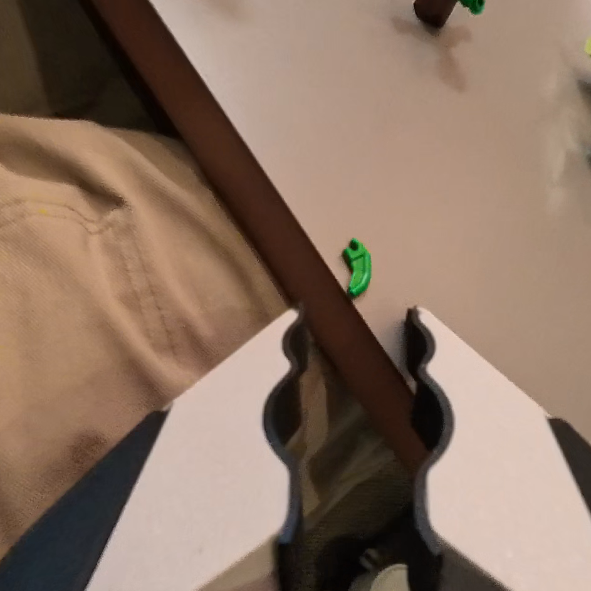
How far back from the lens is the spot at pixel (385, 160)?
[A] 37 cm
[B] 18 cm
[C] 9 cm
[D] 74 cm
B
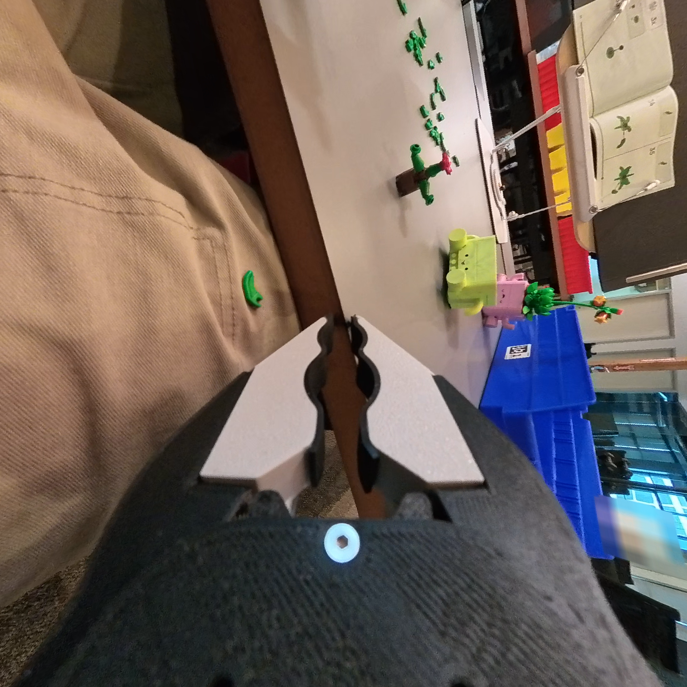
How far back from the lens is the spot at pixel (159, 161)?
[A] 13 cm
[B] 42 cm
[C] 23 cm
A
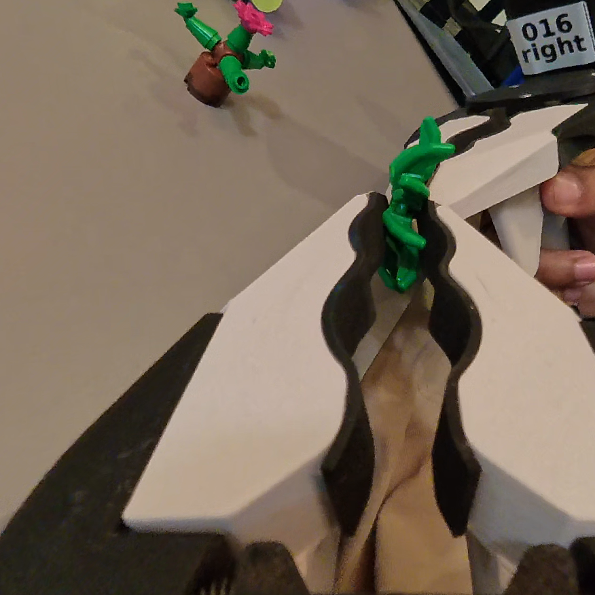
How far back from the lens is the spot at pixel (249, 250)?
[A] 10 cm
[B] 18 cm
B
